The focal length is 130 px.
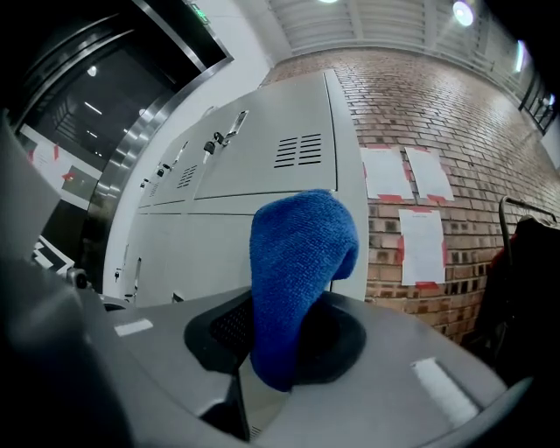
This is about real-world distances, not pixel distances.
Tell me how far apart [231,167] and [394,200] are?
24.18 inches

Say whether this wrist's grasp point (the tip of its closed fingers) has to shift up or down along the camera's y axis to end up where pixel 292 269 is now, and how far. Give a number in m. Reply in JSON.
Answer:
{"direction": "up", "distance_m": 0.029}

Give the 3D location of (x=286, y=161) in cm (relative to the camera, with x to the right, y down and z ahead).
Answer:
(0.9, -8.5, 17.4)

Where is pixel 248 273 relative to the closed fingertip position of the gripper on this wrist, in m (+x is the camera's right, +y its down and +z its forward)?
(-0.030, 0.005, 0.036)

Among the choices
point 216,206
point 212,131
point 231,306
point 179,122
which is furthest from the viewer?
point 179,122

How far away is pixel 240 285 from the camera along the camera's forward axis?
0.14 m

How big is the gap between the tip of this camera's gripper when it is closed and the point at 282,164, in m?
0.15

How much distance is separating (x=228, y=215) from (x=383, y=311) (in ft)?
0.63

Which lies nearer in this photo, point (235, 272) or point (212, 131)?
point (235, 272)

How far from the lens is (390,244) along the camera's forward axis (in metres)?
0.42

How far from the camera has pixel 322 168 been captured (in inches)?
5.89

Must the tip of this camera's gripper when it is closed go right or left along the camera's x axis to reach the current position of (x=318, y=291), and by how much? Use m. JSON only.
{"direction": "right", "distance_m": 0.027}

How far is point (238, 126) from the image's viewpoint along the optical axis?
0.27 m

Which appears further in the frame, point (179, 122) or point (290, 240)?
point (179, 122)

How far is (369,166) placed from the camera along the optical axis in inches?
21.10

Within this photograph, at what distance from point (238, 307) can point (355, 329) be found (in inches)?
2.44

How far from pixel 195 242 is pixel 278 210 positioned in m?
0.18

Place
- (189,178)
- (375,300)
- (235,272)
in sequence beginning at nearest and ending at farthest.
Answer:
(235,272) → (189,178) → (375,300)

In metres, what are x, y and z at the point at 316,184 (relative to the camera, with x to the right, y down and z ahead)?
(0.042, -0.044, 0.146)

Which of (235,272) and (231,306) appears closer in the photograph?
(231,306)

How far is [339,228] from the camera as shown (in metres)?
0.07

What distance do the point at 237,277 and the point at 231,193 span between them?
123mm

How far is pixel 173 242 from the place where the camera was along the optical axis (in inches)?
8.83

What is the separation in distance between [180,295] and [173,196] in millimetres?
249

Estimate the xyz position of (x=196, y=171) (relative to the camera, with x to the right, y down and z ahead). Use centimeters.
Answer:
(-20.2, -12.3, 27.6)

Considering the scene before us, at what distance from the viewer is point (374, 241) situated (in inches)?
17.60

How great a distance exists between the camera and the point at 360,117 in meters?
0.64
